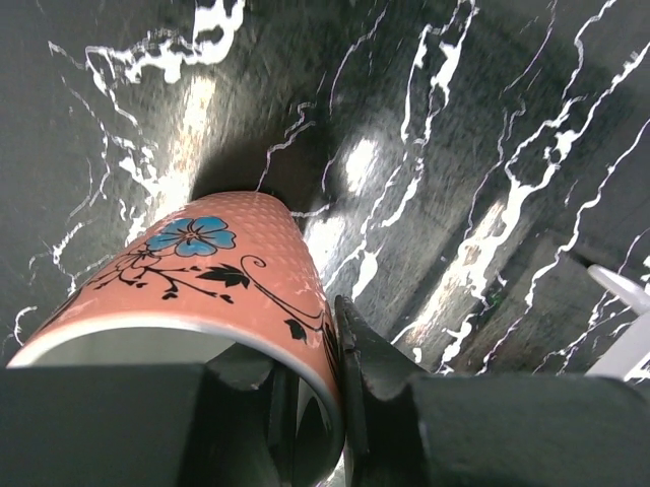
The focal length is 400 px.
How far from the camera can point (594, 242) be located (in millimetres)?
199

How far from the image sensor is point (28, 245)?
18.3 centimetres

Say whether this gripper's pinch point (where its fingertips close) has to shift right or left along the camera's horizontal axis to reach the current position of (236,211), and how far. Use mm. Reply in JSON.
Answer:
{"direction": "left", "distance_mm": 29}

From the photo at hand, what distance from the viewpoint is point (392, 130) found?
0.551ft

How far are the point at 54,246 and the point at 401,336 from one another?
0.561 ft

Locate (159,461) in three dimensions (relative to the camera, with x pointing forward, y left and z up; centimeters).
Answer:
(3.9, 1.6, -2.1)

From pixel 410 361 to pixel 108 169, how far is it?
15.2cm

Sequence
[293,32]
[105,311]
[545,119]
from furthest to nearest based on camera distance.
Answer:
[545,119]
[293,32]
[105,311]

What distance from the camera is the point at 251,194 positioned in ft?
0.556

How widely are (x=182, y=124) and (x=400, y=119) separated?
0.297 feet

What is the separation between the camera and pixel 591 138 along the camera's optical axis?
17.4 centimetres

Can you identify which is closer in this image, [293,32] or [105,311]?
[105,311]

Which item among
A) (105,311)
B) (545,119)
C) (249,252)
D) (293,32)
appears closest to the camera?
(105,311)

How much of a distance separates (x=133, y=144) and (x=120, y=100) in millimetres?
17

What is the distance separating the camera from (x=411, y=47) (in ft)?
0.504

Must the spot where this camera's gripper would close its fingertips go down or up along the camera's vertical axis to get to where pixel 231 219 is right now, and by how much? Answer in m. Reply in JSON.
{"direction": "up", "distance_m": 0.028}

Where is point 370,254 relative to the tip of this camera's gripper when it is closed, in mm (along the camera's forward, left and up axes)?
(46, -23, 16)

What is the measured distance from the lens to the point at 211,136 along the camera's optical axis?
16.5cm

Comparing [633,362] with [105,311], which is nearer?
[105,311]

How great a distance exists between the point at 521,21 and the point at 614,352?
0.468ft

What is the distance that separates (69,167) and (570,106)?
215mm

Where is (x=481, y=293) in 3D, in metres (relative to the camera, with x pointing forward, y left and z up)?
(0.210, -0.082, -0.025)

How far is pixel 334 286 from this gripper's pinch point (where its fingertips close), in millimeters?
54

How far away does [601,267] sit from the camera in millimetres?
206

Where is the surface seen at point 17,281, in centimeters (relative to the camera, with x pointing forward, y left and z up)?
(19.1, 15.1, -1.7)

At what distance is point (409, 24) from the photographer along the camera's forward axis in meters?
0.150

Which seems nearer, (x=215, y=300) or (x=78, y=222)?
(x=215, y=300)
